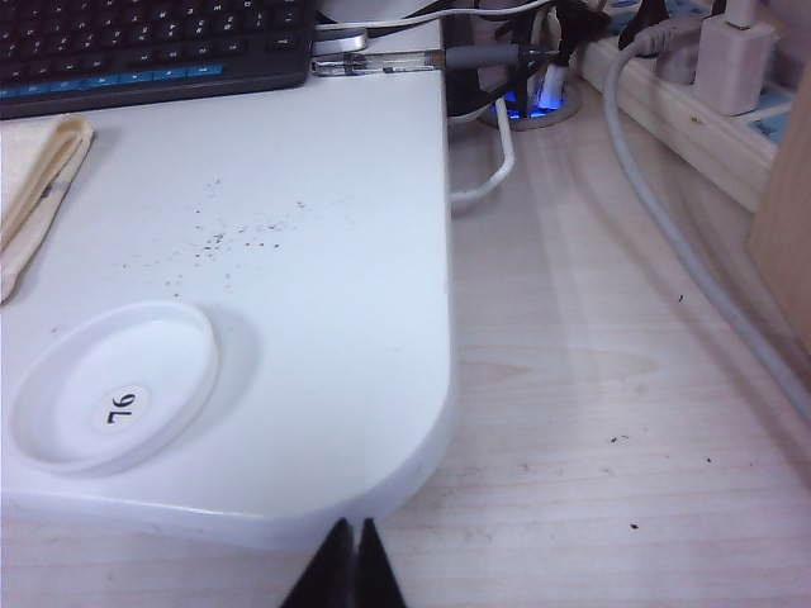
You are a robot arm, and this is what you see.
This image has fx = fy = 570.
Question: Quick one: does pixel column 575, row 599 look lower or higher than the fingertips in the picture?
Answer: lower

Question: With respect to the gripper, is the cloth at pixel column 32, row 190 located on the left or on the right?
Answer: left

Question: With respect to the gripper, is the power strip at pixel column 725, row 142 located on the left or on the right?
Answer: right

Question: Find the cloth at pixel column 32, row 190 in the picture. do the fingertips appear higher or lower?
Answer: lower

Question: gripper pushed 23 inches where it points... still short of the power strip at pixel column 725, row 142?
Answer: no

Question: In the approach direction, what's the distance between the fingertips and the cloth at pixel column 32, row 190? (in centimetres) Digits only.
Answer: 20.1

